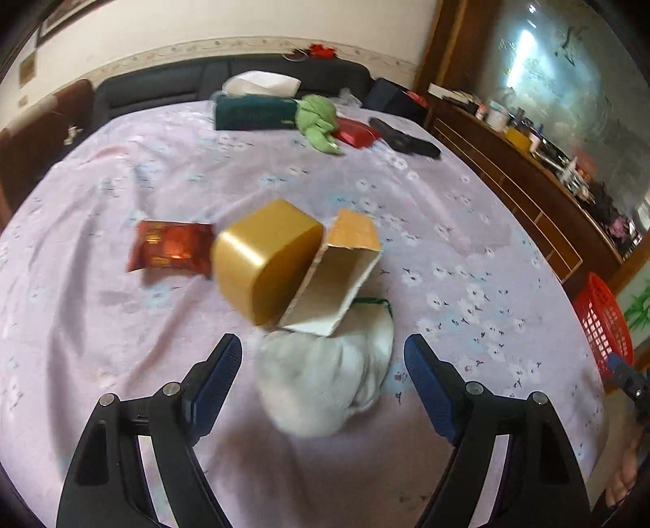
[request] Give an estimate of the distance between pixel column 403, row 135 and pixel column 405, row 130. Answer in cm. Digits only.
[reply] 11.4
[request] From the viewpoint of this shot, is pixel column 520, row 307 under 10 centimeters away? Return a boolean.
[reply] false
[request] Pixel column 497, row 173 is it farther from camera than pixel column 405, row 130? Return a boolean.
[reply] true
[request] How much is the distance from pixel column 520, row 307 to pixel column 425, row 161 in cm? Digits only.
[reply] 32.1
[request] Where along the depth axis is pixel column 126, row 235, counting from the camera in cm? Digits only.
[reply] 18.1
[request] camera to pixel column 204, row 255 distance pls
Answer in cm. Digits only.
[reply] 16.8
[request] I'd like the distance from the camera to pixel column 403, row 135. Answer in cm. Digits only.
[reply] 42.9
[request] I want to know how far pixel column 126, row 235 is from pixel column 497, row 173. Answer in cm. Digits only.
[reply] 101.3
